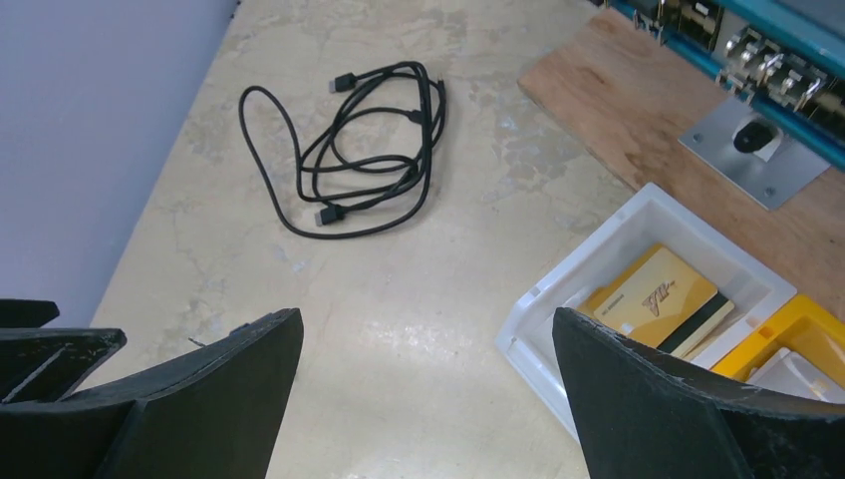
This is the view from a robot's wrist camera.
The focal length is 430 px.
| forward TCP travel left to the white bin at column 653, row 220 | 171 millimetres |
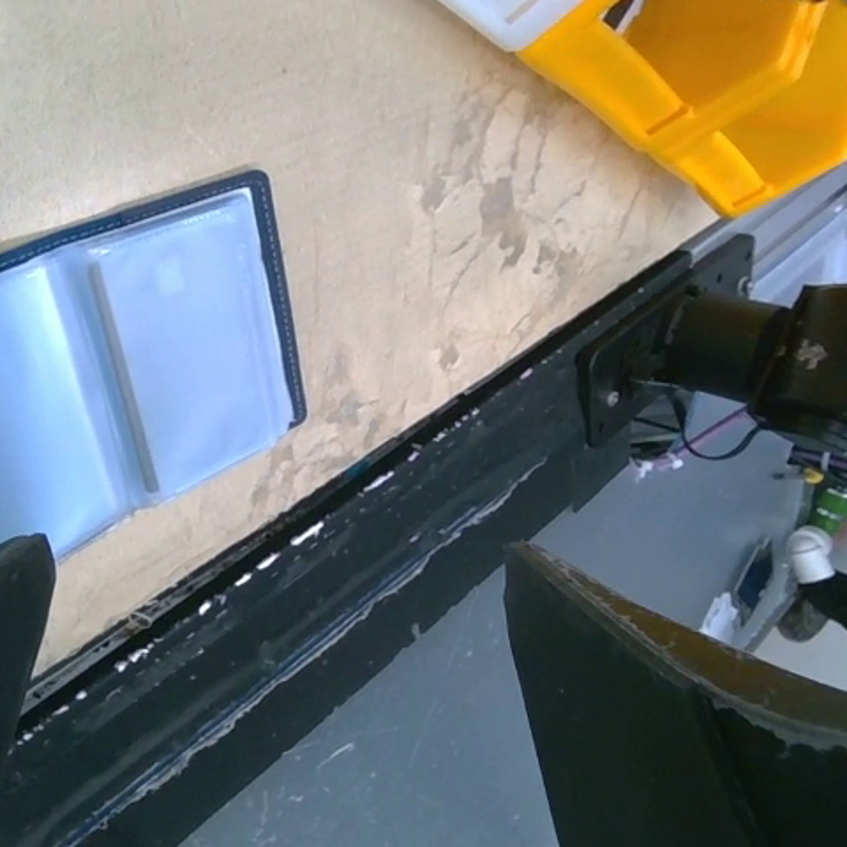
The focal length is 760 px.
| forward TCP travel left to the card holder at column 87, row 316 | 104 millimetres |
